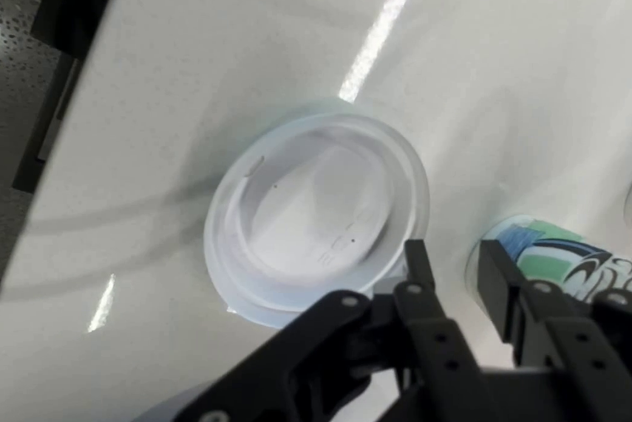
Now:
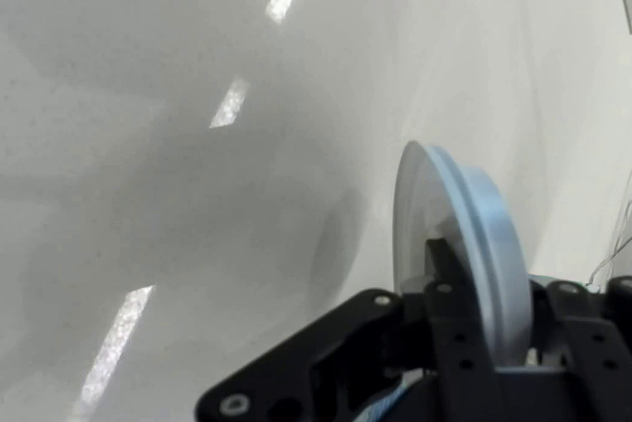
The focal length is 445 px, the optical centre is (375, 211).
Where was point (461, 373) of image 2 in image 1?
on the gripper
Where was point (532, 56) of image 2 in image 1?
out of view
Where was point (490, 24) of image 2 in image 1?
out of view
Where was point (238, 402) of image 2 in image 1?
on the gripper
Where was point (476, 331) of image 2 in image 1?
on the gripper
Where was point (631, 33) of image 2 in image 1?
out of view
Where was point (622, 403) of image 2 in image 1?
on the gripper
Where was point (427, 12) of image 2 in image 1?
out of view
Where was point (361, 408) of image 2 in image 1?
on the gripper
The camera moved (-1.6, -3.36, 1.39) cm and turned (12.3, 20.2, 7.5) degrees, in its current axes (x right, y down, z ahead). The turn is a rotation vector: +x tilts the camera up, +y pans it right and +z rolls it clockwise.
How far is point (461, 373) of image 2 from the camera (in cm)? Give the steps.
In image 1: it moves with the camera, so can't triangulate
Depth ≈ 8.6 cm
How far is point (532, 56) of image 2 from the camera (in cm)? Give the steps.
In image 1: out of view, so can't triangulate
Depth ≈ 28.7 cm
